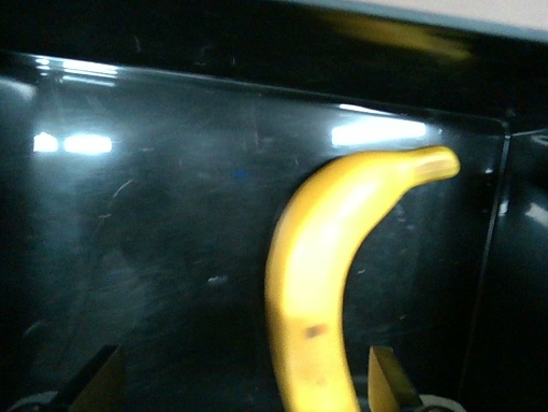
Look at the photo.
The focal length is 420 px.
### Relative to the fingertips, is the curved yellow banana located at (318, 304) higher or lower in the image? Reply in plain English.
In the image, the curved yellow banana located at (318, 304) appears higher than the fingertips.

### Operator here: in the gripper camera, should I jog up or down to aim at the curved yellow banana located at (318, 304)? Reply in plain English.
Up, in the image.

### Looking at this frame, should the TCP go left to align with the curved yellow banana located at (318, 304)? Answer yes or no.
no

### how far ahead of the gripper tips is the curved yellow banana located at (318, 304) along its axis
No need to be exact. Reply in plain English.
About 31mm, forward only.

